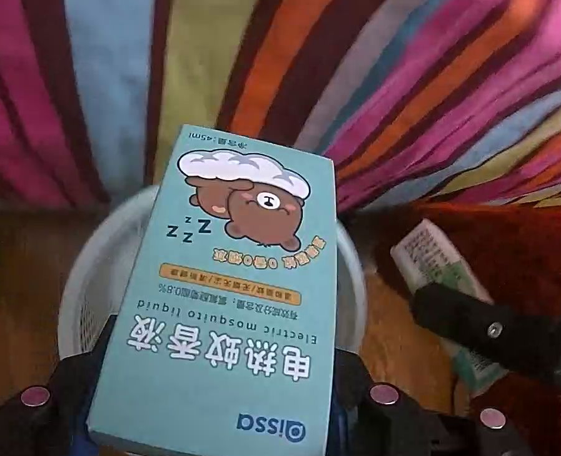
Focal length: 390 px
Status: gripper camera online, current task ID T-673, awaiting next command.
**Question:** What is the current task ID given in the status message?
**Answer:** T-673

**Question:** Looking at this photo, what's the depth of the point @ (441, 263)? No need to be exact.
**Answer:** ~15 centimeters

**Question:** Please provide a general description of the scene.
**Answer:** A teal box of electric mosquito liquid appears upside down in the foreground, above a pale round object. Dark gripper parts are visible near the lower edge and at the right, where a smaller pale and green item can also be seen. Multicoloured stripes fill the background.

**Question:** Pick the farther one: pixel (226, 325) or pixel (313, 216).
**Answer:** pixel (313, 216)

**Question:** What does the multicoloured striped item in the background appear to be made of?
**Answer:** Fabric

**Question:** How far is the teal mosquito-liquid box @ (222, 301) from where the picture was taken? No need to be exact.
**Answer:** ~8 centimeters

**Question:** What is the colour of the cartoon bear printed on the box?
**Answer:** Brown

